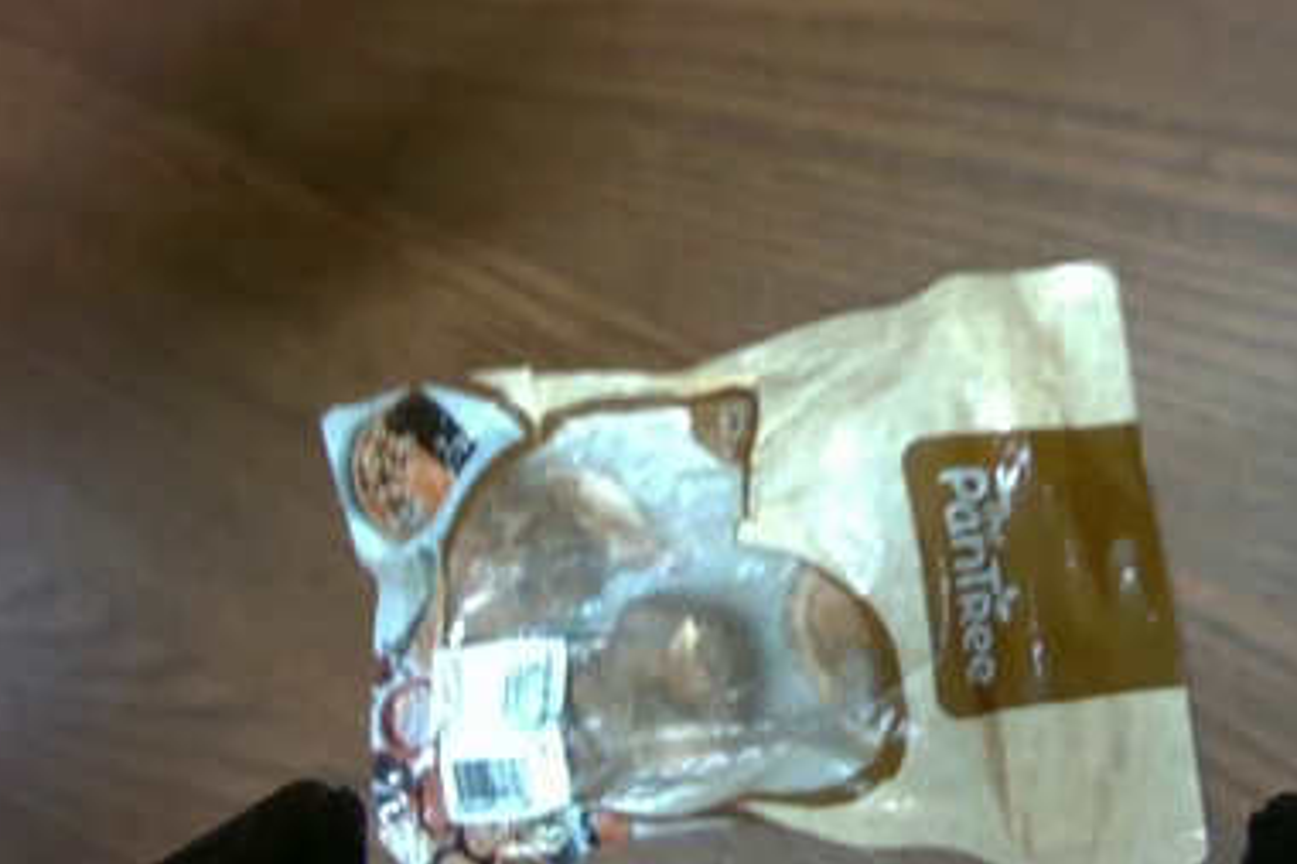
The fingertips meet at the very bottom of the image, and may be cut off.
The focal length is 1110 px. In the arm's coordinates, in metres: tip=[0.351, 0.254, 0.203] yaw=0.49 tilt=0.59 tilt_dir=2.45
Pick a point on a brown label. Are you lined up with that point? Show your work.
Brown label: at (1049, 602)
Spot straight below the gripper: (999, 661)
Gap right in the picture ≈ 0.012 m
Gap up in the picture ≈ 0.015 m
Picture right, in the arm's axes = (cos(yaw), sin(yaw)) = (cos(0.49), sin(0.49)) = (0.882, 0.471)
Picture up, in the arm's axes = (-sin(yaw), cos(yaw)) = (-0.471, 0.882)
Move = gap right × picture right + gap up × picture up = 0.012 × (0.882, 0.471) + 0.015 × (-0.471, 0.882) = (0.004, 0.019) m
New position = tip + move = (0.351, 0.254) + (0.004, 0.019) = (0.355, 0.273) m
Length of the move = √(0.004² + 0.019²) = 0.019 m
Lined up (within 0.02 m)? 0.019 < 0.02, so yes
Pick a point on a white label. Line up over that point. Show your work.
White label: at (503, 677)
Spot straight below the gripper: (999, 661)
Gap right in the picture ≈ -0.132 m
Gap up in the picture ≈ -0.007 m
Picture right, in the arm's axes = (cos(yaw), sin(yaw)) = (cos(0.49), sin(0.49)) = (0.882, 0.471)
Picture up, in the arm's axes = (-sin(yaw), cos(yaw)) = (-0.471, 0.882)
Move = gap right × picture right + gap up × picture up = -0.132 × (0.882, 0.471) + (-0.007) × (-0.471, 0.882) = (-0.113, -0.068) m
New position = tip + move = (0.351, 0.254) + (-0.113, -0.068) = (0.238, 0.186) m
Length of the move = √((-0.113)² + (-0.068)²) = 0.132 m
Lined up already (within 0.02 m)? 0.132 ≥ 0.02, so no
